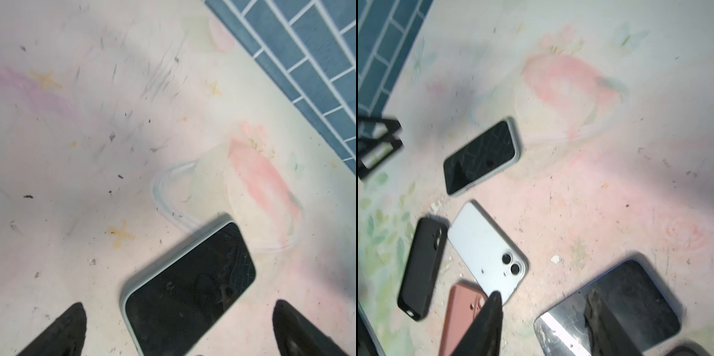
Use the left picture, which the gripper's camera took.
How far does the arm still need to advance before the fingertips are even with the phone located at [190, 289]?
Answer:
0.070 m from the fingertips.
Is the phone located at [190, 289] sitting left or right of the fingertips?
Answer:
Right, no doubt.
